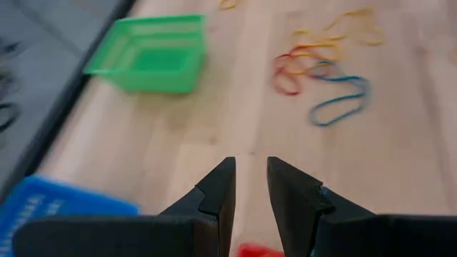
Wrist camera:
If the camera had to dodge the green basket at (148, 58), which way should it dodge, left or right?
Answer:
right
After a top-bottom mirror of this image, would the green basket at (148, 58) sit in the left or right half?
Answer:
left
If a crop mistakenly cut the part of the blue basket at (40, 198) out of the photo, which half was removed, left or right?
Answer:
left
